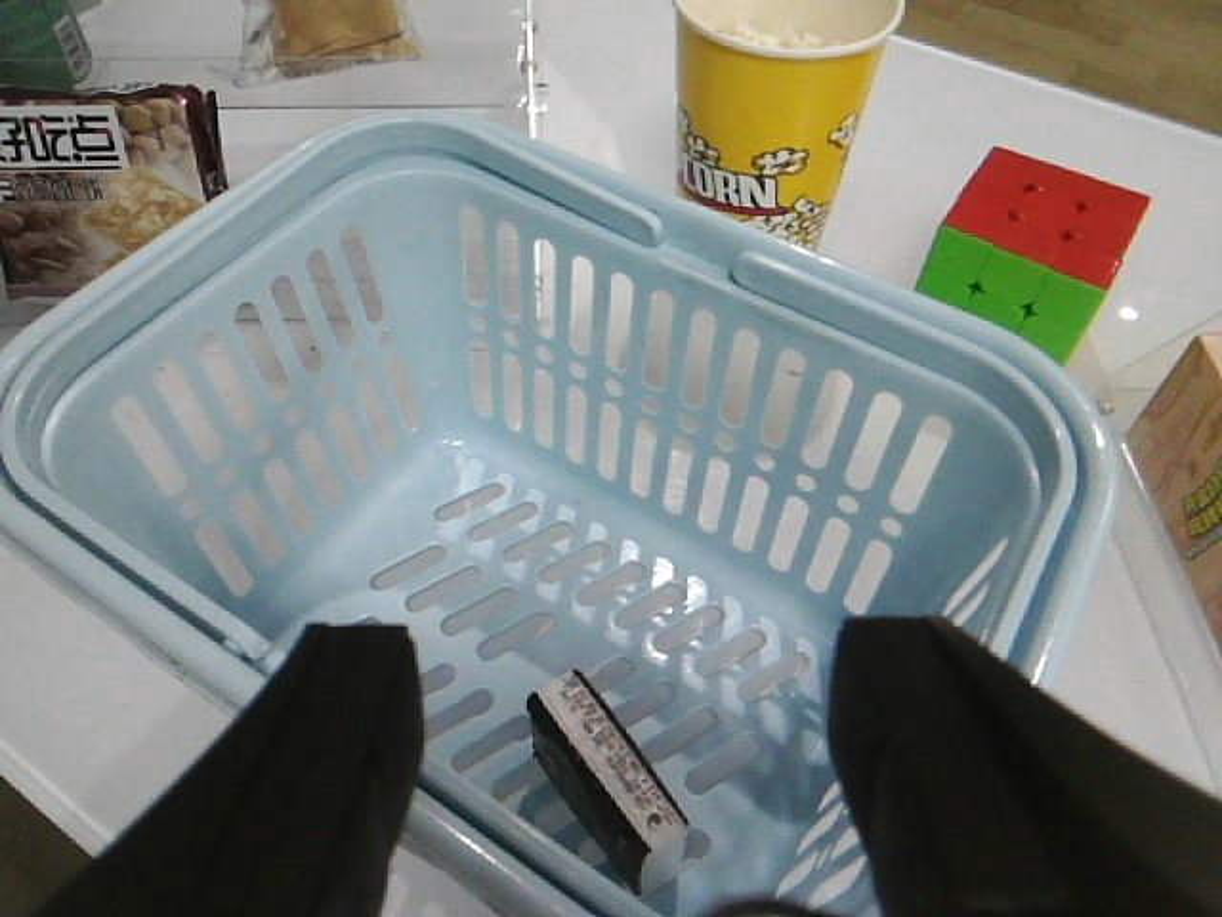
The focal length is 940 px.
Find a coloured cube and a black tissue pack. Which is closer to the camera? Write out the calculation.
Coloured cube: pixel (1032, 239), depth ≈ 48.5 cm
Black tissue pack: pixel (606, 774), depth ≈ 34.3 cm
Depths: 34.3 < 48.5
Closer: black tissue pack
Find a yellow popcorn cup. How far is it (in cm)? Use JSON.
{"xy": [781, 107], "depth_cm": 46.1}
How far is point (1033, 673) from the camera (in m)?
0.23
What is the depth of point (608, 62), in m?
0.76
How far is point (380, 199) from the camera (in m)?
0.39
